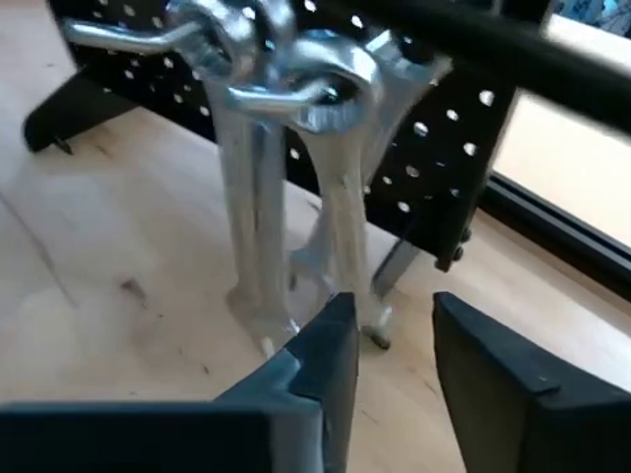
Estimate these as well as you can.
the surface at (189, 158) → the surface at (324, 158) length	21.0 cm
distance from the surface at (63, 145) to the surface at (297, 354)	30.6 cm
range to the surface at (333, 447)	6.9 cm
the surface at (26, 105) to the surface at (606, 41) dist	67.8 cm
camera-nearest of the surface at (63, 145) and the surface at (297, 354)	The surface at (297, 354)
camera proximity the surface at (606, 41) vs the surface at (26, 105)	The surface at (26, 105)
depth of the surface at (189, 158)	31.3 cm
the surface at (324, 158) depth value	12.7 cm
